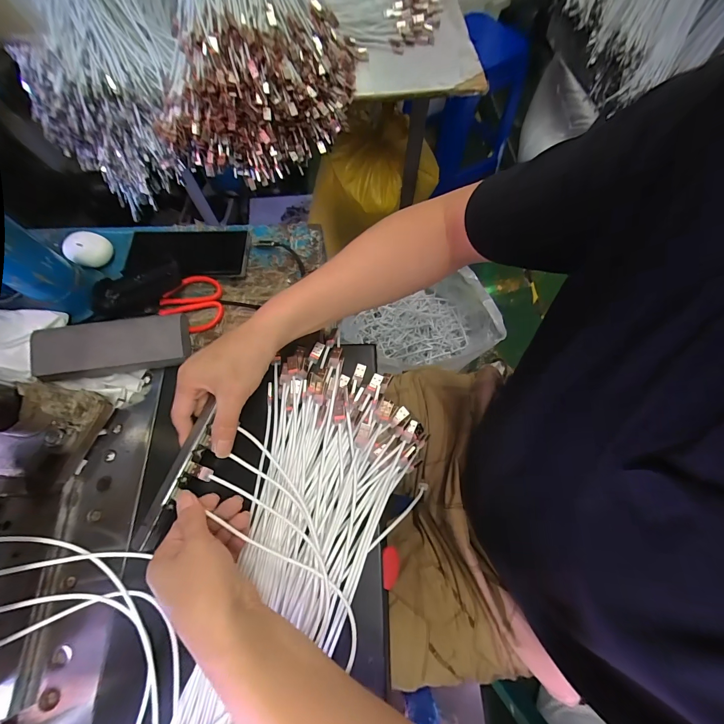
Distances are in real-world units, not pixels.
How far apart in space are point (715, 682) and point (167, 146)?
858 mm

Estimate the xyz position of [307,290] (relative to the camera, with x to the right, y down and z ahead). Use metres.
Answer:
(-0.056, -0.073, 0.344)

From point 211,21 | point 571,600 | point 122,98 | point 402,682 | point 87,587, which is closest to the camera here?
point 571,600

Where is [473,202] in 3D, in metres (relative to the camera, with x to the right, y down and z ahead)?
(0.110, -0.156, 0.330)

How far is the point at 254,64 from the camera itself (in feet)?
1.643

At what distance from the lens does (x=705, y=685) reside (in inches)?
7.04

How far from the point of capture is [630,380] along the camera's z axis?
9.05 inches

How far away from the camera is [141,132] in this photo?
1.888ft

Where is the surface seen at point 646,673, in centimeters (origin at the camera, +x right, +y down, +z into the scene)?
(17.9, 19.5, 21.1)

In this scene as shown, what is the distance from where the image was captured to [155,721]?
27.7 cm

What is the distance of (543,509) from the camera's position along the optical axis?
1.080ft

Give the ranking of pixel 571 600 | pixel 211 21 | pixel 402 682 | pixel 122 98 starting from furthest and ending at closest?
pixel 122 98 > pixel 211 21 > pixel 402 682 > pixel 571 600

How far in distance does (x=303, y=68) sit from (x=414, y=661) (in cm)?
88.4

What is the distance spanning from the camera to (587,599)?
0.272m

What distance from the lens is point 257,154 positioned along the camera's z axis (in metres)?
0.584

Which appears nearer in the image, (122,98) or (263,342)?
(263,342)

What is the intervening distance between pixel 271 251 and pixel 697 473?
46.6 centimetres

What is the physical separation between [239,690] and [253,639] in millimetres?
28

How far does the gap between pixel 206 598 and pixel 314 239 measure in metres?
0.416

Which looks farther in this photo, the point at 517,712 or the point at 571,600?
the point at 517,712

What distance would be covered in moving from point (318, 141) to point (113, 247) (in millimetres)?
384

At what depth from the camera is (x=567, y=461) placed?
11.42 inches

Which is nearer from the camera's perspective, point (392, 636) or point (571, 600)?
point (571, 600)
